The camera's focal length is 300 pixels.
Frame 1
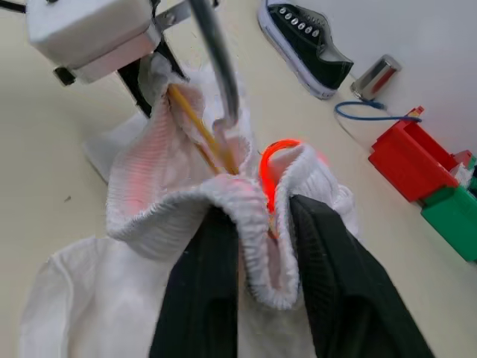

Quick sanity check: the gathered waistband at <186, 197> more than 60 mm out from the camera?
yes
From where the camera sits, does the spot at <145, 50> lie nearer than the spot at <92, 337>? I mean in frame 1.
yes
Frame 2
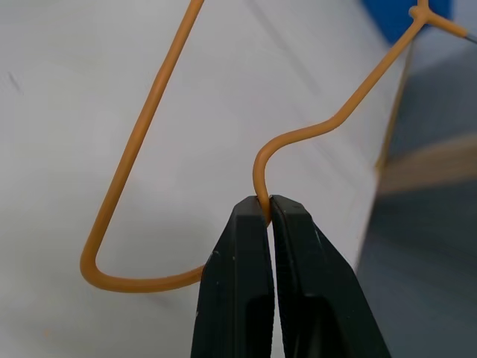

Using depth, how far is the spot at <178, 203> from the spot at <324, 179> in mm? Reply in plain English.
Roughly 148 mm.
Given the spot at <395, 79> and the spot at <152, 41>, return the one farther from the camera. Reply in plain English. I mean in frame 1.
The spot at <395, 79>.
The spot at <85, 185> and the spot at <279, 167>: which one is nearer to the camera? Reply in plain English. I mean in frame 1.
the spot at <279, 167>
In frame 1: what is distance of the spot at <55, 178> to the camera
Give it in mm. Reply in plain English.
I'd estimate 243 mm.
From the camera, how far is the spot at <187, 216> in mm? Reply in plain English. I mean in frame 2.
160 mm from the camera.
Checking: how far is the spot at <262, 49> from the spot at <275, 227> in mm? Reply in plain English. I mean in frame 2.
About 207 mm.
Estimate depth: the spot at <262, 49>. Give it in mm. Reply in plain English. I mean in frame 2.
It's 251 mm away.
